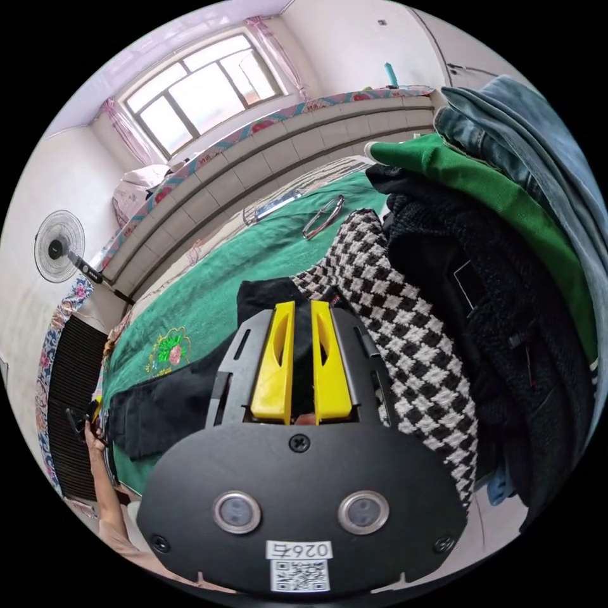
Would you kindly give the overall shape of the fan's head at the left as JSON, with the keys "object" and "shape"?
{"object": "fan head", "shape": "round"}

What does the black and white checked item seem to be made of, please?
It seems to be made of a soft, textured fabric, possibly a knit.

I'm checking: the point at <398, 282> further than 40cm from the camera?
No.

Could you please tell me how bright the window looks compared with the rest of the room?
The window looks very bright, noticeably brighter than most of the room.

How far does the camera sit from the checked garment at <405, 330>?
18.0cm.

